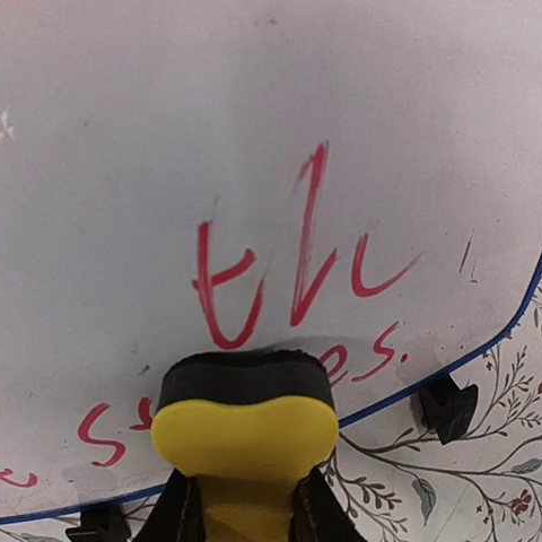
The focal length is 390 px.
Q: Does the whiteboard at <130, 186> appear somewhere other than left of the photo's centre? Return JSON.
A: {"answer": "no"}
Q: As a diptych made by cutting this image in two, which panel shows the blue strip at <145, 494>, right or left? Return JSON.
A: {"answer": "left"}
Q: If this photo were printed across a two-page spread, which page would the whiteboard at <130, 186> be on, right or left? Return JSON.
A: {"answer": "left"}
